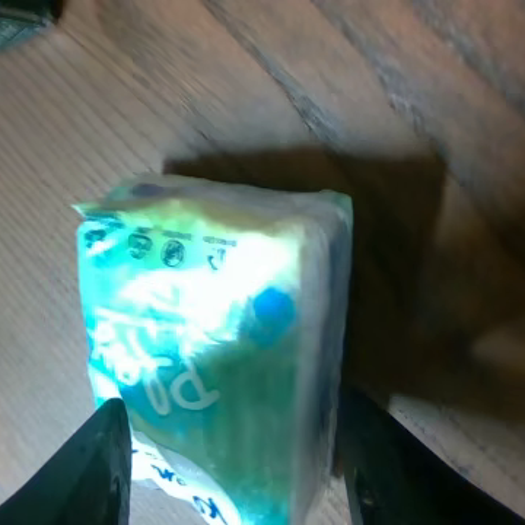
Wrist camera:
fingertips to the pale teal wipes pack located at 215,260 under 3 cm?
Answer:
nope
